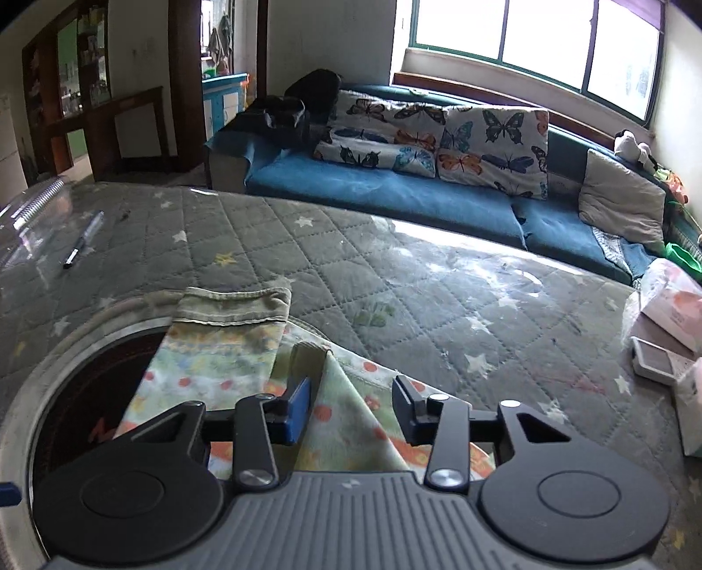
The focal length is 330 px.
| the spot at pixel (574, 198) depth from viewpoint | 141.1 centimetres |
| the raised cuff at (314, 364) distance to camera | 17.3 centimetres |
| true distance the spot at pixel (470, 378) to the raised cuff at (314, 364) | 12.0 centimetres |
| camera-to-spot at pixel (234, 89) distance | 270.0 centimetres |
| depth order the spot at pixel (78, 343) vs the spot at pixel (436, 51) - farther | the spot at pixel (436, 51) |
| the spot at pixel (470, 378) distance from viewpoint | 22.3 centimetres |
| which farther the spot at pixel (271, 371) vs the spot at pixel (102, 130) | the spot at pixel (102, 130) |
